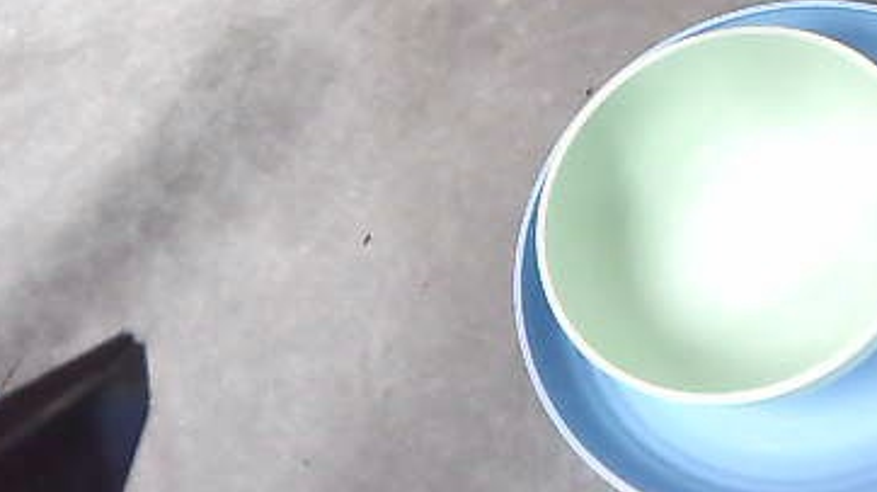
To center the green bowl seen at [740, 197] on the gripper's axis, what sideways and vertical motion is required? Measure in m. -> Right by 0.074 m, down by 0.113 m
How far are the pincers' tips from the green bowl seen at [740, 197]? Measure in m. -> 0.304 m
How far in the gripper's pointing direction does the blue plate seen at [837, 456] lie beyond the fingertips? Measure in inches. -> 7.4 in
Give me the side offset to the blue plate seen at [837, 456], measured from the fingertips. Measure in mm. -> Right by 94 mm
